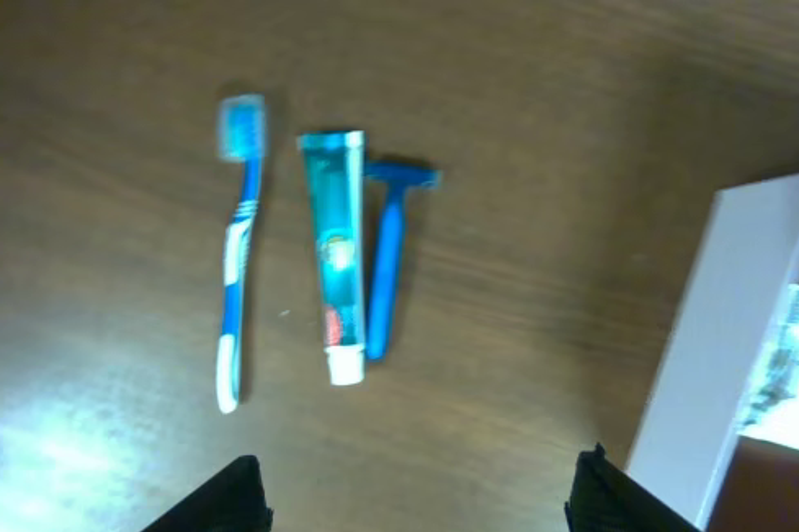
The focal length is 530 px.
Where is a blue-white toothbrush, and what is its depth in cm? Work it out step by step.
Position in the image: (242, 111)
Edge pixels: (239, 395), (241, 97)
Span in the image = sqrt((241 - 239)^2 + (395 - 97)^2) = 298 px
Actual span: about 18.1 cm
Distance = focal length * actual span / span in the image = 530 * 18.1 / 298 = 32.2 cm
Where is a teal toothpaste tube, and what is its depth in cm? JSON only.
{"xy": [332, 149], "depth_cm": 30.6}
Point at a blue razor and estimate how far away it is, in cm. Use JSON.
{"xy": [401, 177], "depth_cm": 30.4}
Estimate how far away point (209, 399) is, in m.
0.337
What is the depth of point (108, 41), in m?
0.322
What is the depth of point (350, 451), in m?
0.331
